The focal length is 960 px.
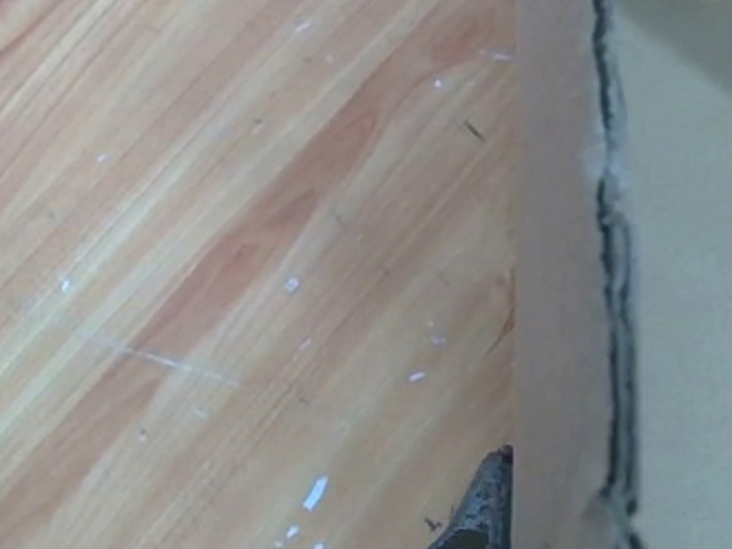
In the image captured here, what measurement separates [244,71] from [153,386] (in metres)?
0.089

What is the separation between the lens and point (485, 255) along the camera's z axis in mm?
254

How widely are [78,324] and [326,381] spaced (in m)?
0.064

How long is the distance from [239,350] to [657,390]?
0.106 m

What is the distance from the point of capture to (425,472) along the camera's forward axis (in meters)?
0.237

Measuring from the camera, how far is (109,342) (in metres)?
0.254

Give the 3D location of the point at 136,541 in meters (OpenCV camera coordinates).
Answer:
(-0.054, 0.064, 0.238)

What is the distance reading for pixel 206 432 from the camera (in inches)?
9.63

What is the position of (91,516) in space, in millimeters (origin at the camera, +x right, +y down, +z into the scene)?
(-65, 59, 240)

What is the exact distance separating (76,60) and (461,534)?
212 millimetres

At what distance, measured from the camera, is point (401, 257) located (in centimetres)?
25.5

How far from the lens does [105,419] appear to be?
24.8 cm

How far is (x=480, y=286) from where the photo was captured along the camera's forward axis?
0.824 ft

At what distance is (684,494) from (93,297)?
15.7 cm

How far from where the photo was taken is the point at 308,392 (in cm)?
24.6

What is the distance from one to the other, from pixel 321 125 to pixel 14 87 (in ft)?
0.267

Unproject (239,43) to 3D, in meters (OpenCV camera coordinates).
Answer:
(-0.032, -0.062, 0.278)

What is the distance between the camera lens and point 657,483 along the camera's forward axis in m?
0.225
